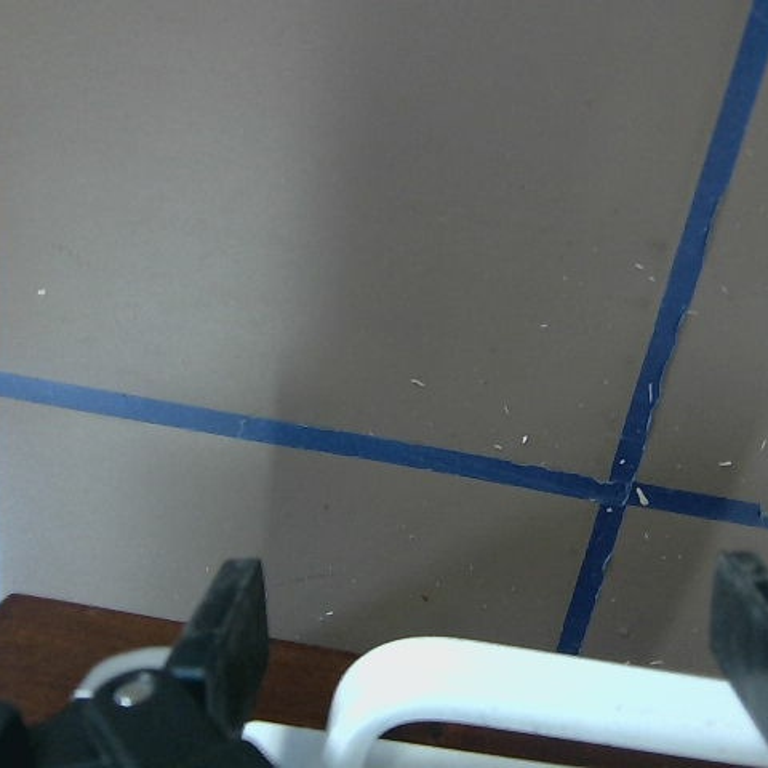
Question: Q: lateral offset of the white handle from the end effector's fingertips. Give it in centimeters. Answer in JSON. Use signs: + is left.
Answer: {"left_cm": 1.6}

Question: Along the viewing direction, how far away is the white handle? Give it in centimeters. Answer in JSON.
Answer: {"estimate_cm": 17.0}

